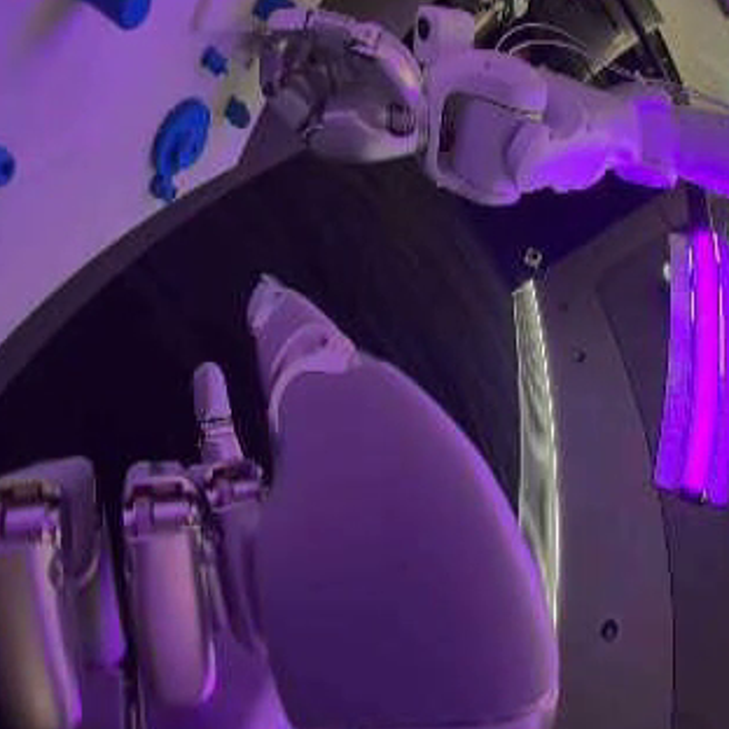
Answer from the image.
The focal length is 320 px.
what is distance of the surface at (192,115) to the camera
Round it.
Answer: 8 inches, roughly.
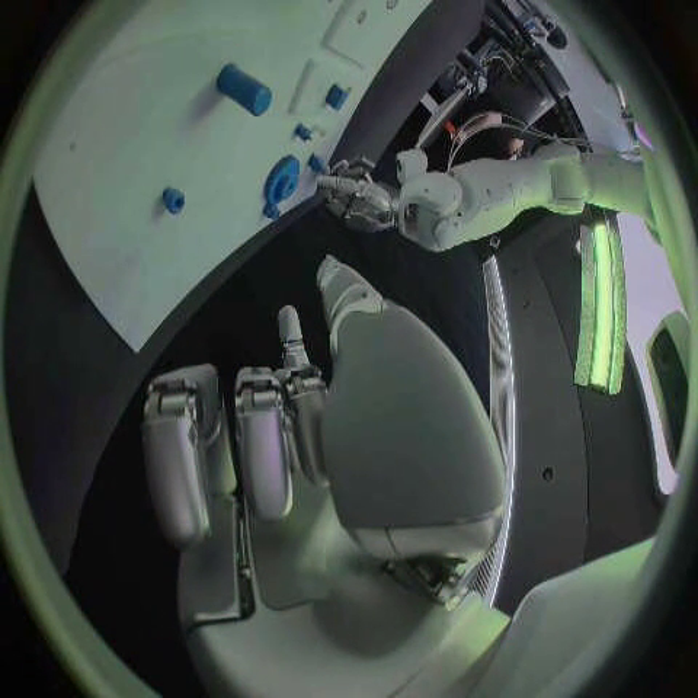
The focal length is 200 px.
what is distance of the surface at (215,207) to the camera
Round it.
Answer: 6 inches, roughly.
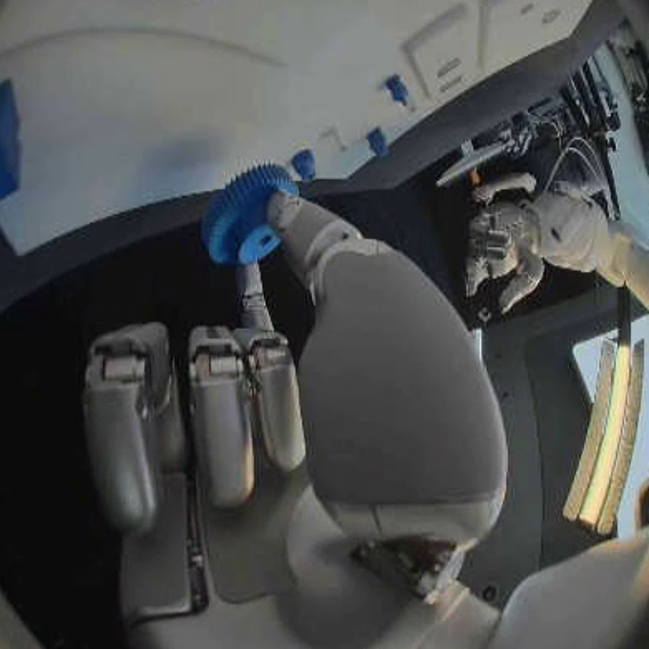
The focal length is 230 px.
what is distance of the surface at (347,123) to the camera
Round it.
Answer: 7 inches, roughly.
